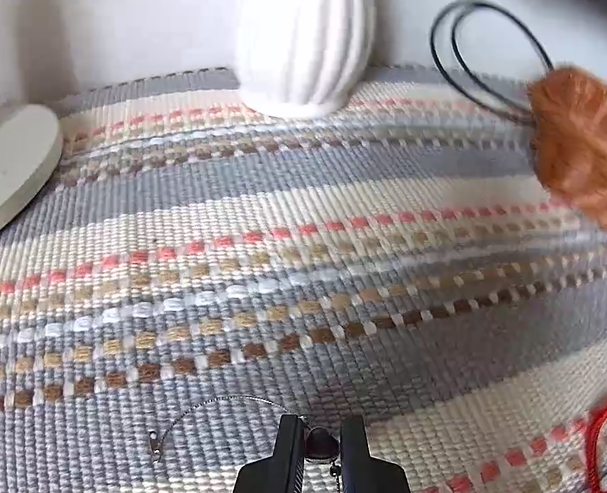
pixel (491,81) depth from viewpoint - 38.9 cm.
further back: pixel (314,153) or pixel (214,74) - Pixel (214,74).
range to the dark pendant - 11.6 cm.
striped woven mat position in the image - (198,275)
